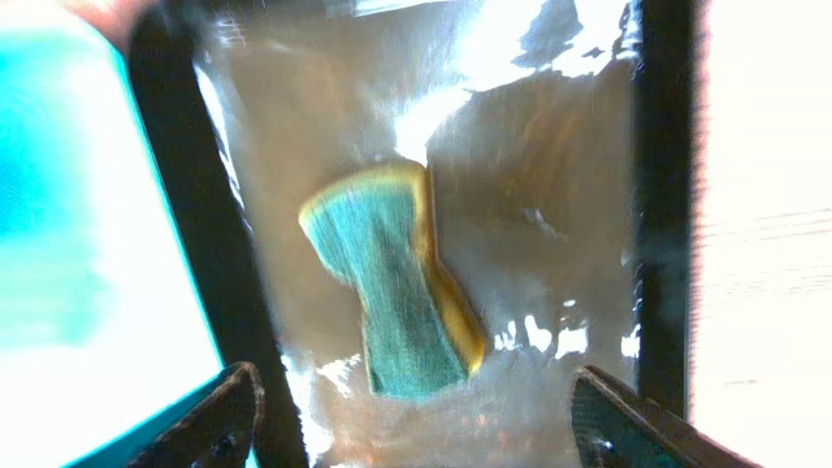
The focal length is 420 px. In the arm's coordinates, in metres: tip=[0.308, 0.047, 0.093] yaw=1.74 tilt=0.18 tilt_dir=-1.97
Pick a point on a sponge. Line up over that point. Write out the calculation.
Sponge: at (389, 293)
Spot straight below the gripper: (447, 238)
Error right in the picture ≈ -0.021 m
Error up in the picture ≈ -0.017 m
Picture right, in the arm's axes = (cos(yaw), sin(yaw)) = (cos(1.74), sin(1.74)) = (-0.168, 0.986)
Picture up, in the arm's axes = (-sin(yaw), cos(yaw)) = (-0.986, -0.168)
Move = error right · picture right + error up · picture up = -0.021 · (-0.168, 0.986) + (-0.017) · (-0.986, -0.168) = (0.020, -0.018) m
Goal = tip + move = (0.308, 0.047) + (0.020, -0.018) = (0.328, 0.029) m
Length of the move = √(0.020² + (-0.018)²) = 0.027 m
Lined up already (within 0.02 m)? 0.027 ≥ 0.02, so no
